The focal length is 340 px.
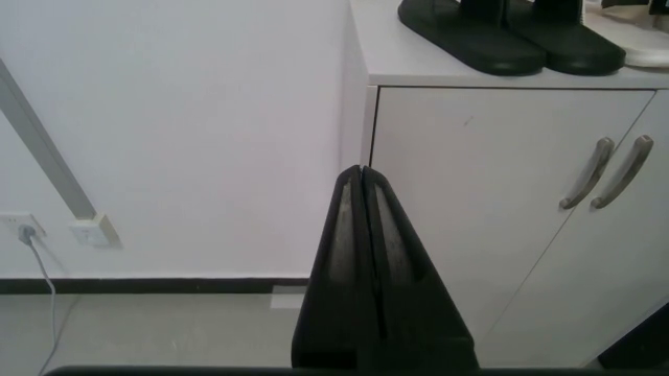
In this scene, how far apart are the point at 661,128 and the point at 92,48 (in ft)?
2.44

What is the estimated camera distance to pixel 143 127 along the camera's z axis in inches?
23.80

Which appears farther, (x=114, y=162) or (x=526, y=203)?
(x=114, y=162)

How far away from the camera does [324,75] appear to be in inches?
21.82

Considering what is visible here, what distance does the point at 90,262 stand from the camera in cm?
82.8

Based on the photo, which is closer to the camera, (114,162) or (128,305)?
(114,162)

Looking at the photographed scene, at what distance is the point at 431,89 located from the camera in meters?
0.28

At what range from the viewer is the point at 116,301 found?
2.912 feet

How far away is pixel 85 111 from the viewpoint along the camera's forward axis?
0.58 m

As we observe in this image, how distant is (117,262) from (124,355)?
0.22 metres

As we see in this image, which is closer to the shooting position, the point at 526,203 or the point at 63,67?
the point at 526,203

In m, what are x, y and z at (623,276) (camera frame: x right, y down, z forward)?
(0.426, 0.124, 0.488)

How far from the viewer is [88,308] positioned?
871 millimetres

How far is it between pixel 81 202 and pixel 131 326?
355 mm

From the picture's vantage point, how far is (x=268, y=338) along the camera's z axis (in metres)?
0.84

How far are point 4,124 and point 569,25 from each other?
85.1cm

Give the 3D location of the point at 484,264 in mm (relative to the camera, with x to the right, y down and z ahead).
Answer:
(205, 99, 455)

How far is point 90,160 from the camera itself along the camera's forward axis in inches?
25.25

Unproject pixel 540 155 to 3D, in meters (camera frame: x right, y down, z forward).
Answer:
(0.211, -0.037, 0.340)

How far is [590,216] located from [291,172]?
0.48 meters

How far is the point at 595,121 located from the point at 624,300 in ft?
1.25

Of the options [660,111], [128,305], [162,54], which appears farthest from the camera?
[128,305]

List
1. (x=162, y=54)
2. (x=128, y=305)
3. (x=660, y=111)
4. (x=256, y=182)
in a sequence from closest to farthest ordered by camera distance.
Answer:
(x=660, y=111) < (x=162, y=54) < (x=256, y=182) < (x=128, y=305)
